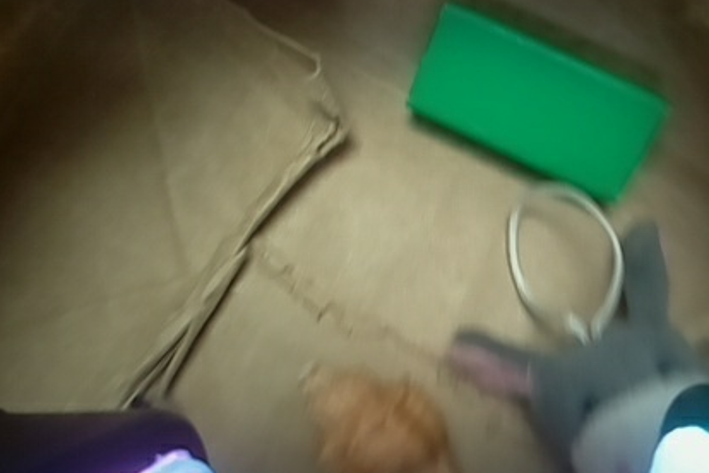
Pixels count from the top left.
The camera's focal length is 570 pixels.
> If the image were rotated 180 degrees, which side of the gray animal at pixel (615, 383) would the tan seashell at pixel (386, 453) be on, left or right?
right
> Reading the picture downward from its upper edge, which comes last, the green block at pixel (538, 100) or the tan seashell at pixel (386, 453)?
the tan seashell
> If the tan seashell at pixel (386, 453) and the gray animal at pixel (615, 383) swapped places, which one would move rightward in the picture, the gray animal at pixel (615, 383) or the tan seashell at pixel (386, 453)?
the tan seashell
